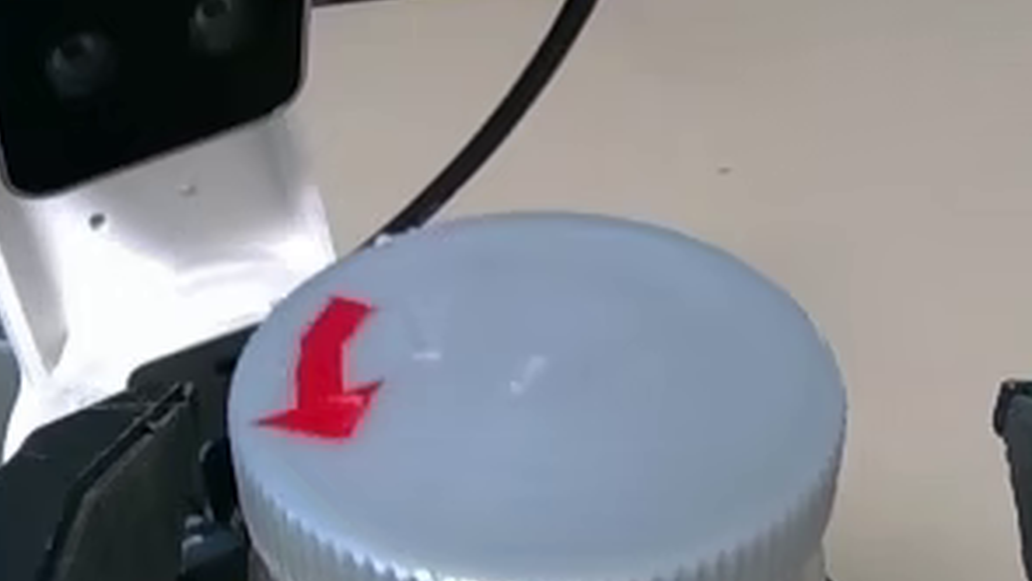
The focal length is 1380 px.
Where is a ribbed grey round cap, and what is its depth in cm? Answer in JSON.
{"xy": [536, 439], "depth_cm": 11.8}
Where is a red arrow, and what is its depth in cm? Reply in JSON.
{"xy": [327, 407], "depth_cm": 12.3}
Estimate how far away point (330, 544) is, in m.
0.11
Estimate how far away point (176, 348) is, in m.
0.20
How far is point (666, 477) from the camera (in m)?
0.11
